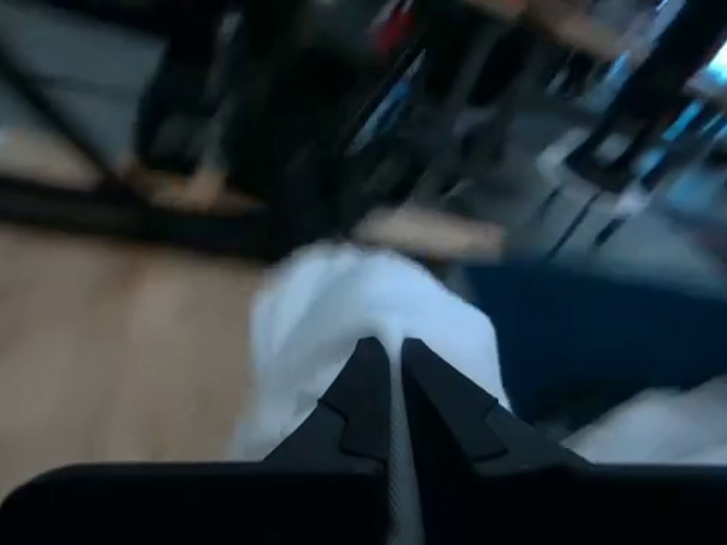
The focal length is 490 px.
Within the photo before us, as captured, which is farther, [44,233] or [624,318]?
[44,233]

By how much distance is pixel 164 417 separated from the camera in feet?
1.277

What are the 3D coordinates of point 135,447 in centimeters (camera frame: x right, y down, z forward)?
(-17.3, 13.3, 36.3)

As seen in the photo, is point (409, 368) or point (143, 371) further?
point (143, 371)

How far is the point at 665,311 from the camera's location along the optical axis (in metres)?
0.327

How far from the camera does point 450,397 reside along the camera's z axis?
7.6 cm

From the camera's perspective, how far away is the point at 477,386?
0.262ft

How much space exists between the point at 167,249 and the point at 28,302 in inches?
5.88

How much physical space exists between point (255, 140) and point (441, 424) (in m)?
0.247

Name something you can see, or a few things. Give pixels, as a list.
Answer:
- white cloth (364, 327)

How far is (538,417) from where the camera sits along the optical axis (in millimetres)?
342

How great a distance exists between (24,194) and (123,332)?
7.83 inches

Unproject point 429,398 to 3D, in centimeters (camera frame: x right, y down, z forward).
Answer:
(1.0, 2.0, 7.6)

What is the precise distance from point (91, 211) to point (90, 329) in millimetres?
155

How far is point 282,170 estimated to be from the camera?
0.281 meters

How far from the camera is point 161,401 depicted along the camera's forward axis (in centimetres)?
39.8

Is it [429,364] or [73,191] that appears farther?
[73,191]

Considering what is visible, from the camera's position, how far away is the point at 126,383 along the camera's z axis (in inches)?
15.71
